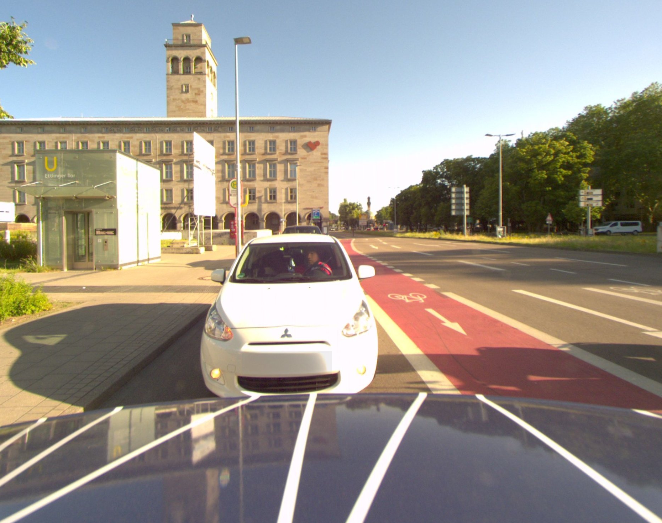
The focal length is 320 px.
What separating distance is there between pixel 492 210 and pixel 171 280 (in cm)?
5562

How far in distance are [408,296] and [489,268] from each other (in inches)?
226

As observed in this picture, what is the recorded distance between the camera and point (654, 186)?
53001mm

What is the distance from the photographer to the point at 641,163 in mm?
52784

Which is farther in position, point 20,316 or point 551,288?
point 551,288

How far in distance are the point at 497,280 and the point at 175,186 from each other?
5536 cm

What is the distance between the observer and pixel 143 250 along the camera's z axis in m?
12.9

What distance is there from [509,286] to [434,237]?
27348 millimetres

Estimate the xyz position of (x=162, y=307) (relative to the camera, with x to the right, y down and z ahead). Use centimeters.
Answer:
(-347, 92, 655)

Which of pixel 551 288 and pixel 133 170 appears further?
pixel 133 170

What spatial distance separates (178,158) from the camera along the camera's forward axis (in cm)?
5270

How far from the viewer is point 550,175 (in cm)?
5493

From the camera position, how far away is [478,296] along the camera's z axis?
7.80m

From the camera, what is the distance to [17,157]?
50.6 meters

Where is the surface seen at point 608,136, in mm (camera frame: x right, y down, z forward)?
(53075, -24155, 63325)

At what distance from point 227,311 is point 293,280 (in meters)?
1.40

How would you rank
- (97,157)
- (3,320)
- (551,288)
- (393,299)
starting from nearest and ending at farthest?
(3,320), (393,299), (551,288), (97,157)

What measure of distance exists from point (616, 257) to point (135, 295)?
17692mm

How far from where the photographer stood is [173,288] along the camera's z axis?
8.54 m

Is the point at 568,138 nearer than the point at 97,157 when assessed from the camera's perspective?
No

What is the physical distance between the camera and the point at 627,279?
9.32m

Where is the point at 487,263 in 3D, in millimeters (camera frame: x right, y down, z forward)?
(6184, 35, 13420)

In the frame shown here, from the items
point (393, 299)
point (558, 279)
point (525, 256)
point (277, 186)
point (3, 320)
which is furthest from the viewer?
point (277, 186)
